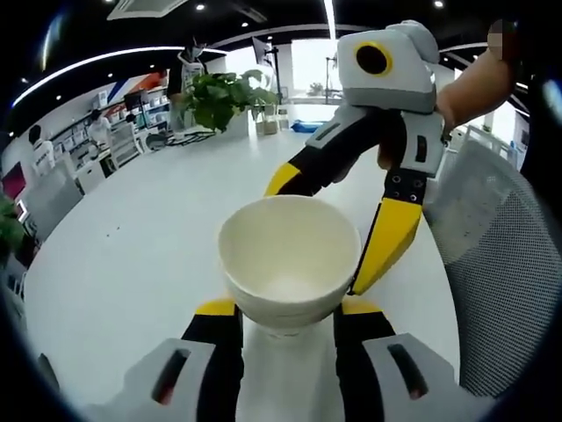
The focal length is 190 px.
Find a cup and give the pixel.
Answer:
(290,256)

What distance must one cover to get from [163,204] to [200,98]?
1.405ft

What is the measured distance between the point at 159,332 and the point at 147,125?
4.224 meters

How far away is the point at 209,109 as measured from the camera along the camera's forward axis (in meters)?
0.571

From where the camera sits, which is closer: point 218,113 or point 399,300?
point 399,300

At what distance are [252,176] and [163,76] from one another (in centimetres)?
651.9

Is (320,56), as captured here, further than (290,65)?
No

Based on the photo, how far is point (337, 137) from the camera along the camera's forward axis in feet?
0.433

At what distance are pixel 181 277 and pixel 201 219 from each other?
0.119 metres

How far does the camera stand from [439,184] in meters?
0.080

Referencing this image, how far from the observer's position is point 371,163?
17.51 inches

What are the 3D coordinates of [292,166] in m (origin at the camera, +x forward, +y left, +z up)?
(0.132, -0.005, 0.031)

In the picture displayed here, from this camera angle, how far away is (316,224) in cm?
10.3

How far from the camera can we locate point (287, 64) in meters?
4.188

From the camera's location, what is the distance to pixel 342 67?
11.0 centimetres

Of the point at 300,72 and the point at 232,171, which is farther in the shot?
the point at 300,72

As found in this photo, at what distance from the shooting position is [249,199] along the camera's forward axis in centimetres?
33.6

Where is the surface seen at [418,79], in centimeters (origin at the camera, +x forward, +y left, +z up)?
(7.6, -8.9, 8.7)
